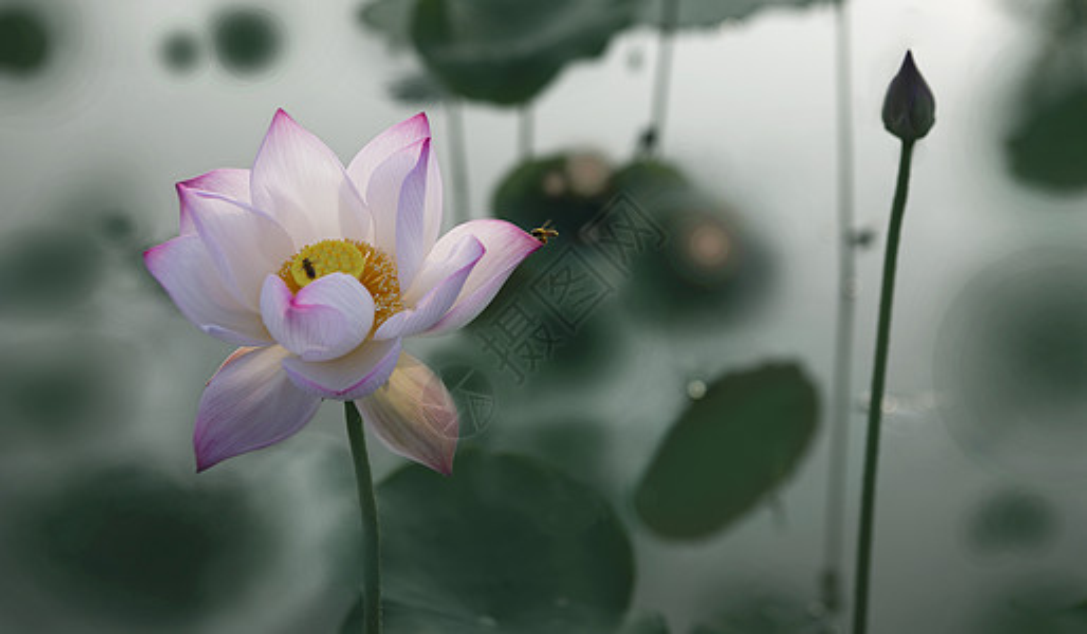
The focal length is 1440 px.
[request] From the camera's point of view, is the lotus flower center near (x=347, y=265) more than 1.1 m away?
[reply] Nope.
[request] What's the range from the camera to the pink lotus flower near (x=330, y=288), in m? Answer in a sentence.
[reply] In this image, the depth of the pink lotus flower near (x=330, y=288) is roughly 0.748 m.
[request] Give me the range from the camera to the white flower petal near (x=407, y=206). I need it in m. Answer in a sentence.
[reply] The picture puts the white flower petal near (x=407, y=206) at a depth of 0.782 m.
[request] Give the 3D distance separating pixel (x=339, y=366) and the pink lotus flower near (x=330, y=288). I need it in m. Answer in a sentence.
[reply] The vector from pixel (x=339, y=366) to the pink lotus flower near (x=330, y=288) has a length of 0.056 m.
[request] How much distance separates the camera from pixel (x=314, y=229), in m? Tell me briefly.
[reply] In camera coordinates, pixel (x=314, y=229) has a depth of 0.850 m.
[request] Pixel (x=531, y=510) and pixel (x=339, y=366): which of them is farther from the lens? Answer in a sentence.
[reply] Of the two, pixel (x=531, y=510) and pixel (x=339, y=366), the farther is pixel (x=531, y=510).
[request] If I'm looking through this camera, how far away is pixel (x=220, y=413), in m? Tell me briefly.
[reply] The picture puts pixel (x=220, y=413) at a depth of 0.778 m.
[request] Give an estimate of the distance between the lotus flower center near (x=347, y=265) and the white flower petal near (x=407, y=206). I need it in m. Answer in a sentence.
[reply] The lotus flower center near (x=347, y=265) and the white flower petal near (x=407, y=206) are 0.062 m apart.
